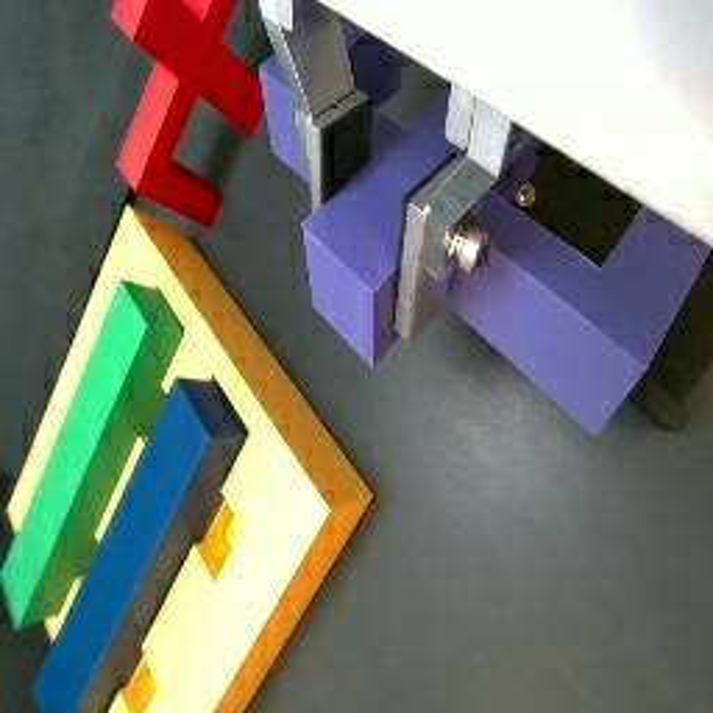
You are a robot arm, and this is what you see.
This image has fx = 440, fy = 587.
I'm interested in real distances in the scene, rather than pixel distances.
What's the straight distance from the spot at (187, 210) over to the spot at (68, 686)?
Approx. 24.9 centimetres
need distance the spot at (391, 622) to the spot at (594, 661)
Approx. 10.4 centimetres
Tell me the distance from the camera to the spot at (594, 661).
Approx. 20.3 centimetres
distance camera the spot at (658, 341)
Approx. 12.5 centimetres
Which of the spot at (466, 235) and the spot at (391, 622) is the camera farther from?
The spot at (391, 622)
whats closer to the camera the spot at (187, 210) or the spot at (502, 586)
The spot at (502, 586)
